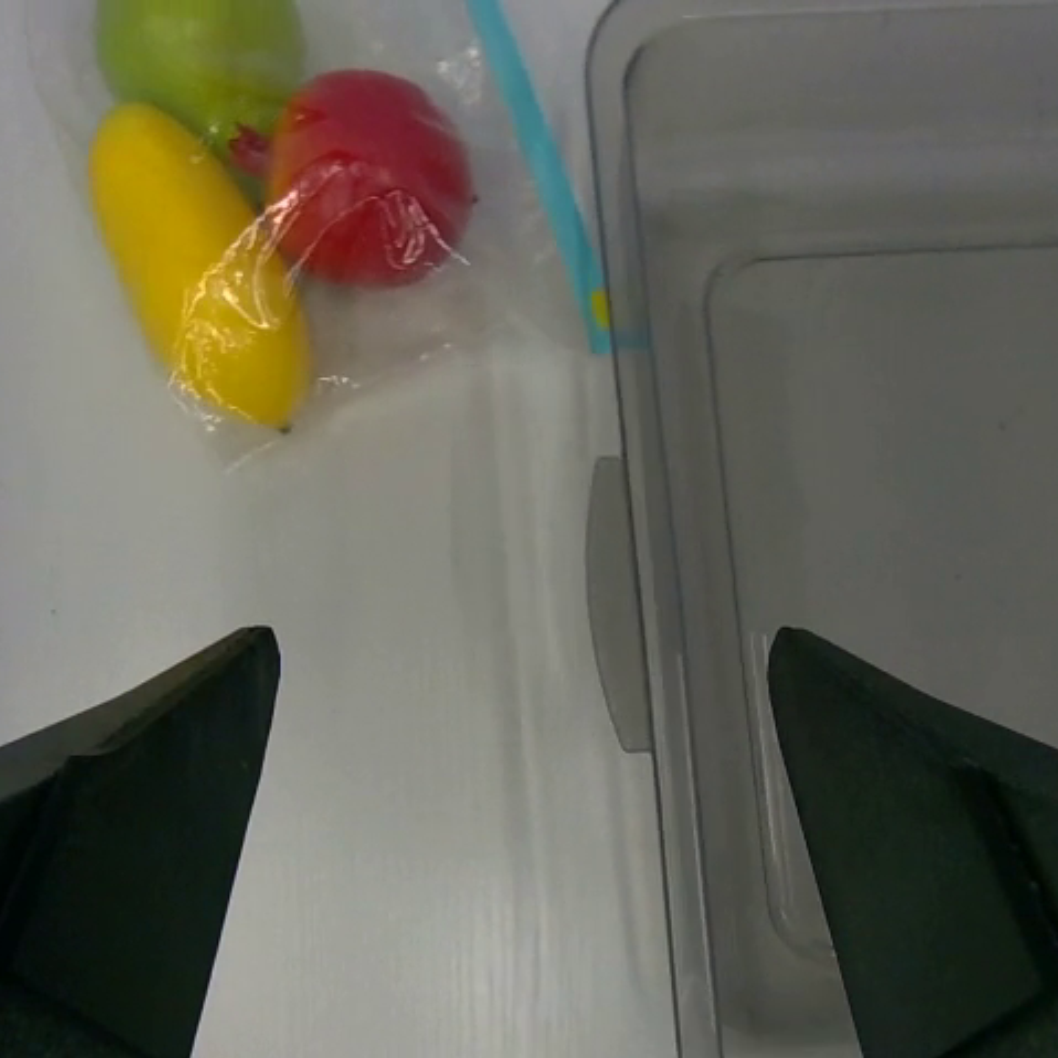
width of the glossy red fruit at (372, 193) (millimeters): 71
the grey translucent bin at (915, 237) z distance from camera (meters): 0.376
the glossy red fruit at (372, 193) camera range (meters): 0.294
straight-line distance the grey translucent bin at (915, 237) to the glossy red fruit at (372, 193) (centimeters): 23.8
